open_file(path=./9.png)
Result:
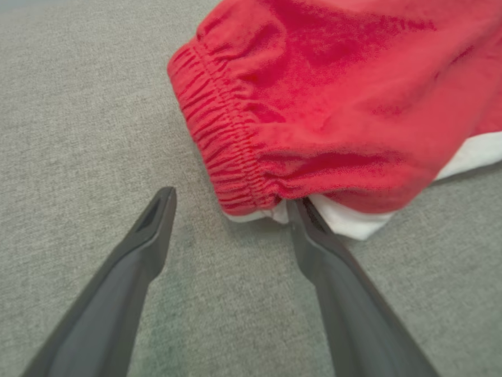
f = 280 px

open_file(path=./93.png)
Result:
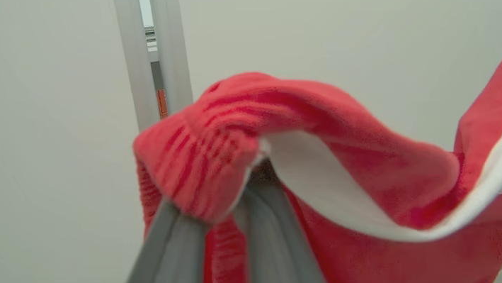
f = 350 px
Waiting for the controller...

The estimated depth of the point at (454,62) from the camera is 821 millimeters.
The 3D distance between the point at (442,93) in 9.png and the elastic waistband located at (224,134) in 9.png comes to 107 millimeters.
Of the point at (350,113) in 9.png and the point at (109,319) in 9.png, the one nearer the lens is the point at (109,319) in 9.png.
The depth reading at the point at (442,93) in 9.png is 132 millimeters.
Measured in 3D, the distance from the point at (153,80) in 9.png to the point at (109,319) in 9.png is 152 millimeters.
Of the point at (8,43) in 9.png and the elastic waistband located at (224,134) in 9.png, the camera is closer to the elastic waistband located at (224,134) in 9.png.
